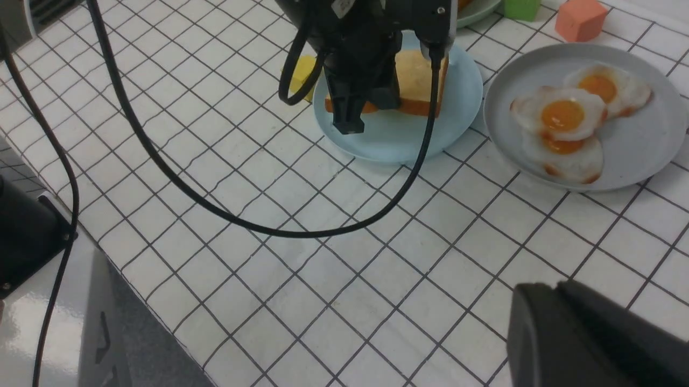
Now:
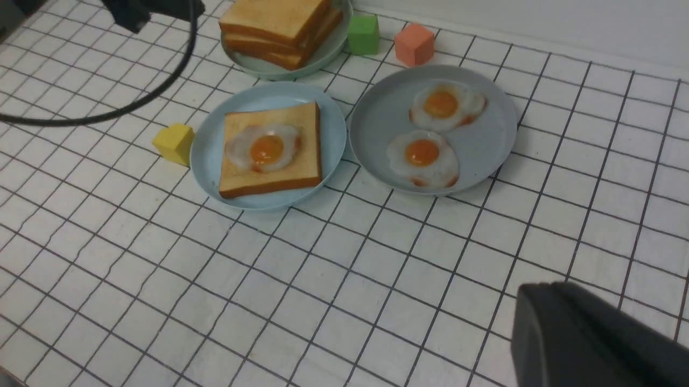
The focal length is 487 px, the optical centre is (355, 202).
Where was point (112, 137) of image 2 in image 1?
[242, 57]
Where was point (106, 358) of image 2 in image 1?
[197, 269]
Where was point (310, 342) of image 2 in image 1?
[395, 307]
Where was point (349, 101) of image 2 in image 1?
[491, 67]
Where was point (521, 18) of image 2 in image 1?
out of view
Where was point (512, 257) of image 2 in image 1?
[644, 278]
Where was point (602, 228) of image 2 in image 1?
out of view
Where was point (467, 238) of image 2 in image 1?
[595, 245]
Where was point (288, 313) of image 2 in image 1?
[379, 272]
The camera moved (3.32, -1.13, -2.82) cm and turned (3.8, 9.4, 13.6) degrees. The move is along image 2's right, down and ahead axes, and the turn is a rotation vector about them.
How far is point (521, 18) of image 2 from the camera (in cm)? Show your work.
In image 1: out of view, so can't triangulate
Estimated depth: about 60.0 cm
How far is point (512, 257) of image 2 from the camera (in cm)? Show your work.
In image 1: (644, 278)
Lens distortion: small
Corrected for the turn = (644, 278) rotated by (-3.8, -9.4, -13.6) degrees = (559, 247)
Parallax in x = 559 - 512 = 47 px
Pixels from centre = 559 - 355 = 204 px
Depth = (focal length * move right - pixels from centre * move ahead) / parallax = (487 * 3.32 - 204 * (-2.82)) / 47 = (1616.84 - (-575.28)) / 47 = 2192.12 / 47 = 46.6 cm
